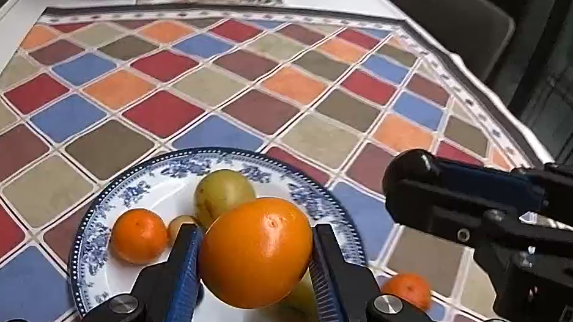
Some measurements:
Query: need width of the orange at pixel <254, 254>
Report lengths in centimeters.
Result: 3.1 cm
Query: Give the depth of the orange at pixel <254, 254> relative to the camera. Report lengths in centimeters.
Result: 10.2 cm
